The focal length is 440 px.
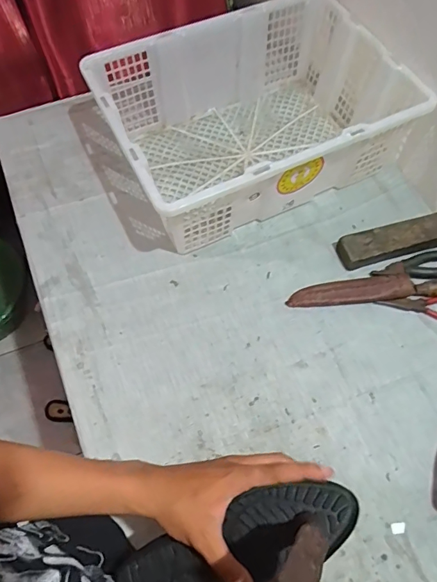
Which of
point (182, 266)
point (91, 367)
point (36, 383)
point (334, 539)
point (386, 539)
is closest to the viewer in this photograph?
point (334, 539)

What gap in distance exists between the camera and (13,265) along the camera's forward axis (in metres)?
1.60

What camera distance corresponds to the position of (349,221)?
0.81 m

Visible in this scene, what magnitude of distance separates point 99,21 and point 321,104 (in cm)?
55.1

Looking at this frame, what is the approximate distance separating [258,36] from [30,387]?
1.23m

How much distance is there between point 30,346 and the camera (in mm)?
1502

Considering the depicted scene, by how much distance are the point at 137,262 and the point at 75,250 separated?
0.359 feet

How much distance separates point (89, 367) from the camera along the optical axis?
65.7 centimetres

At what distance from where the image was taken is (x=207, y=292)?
73.1 cm

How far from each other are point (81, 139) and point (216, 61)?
31.0cm

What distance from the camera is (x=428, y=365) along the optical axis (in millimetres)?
672

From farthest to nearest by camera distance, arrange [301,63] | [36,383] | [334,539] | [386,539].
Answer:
[36,383] → [301,63] → [386,539] → [334,539]

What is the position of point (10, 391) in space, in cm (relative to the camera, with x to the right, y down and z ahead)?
(-69.4, 33.7, 146.8)

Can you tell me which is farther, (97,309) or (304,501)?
(97,309)

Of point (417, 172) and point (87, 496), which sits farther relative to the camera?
point (417, 172)

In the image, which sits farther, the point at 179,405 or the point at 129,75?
the point at 129,75

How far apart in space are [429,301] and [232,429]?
37.9 centimetres

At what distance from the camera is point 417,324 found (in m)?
0.70

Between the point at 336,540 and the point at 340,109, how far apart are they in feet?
2.62

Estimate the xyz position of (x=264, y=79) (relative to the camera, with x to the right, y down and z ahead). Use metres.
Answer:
(0.096, -0.444, 0.954)

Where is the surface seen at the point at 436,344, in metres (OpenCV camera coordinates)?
(0.338, 0.084, 0.689)

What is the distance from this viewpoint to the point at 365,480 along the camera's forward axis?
59.6 centimetres

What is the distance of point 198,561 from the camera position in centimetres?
40.3
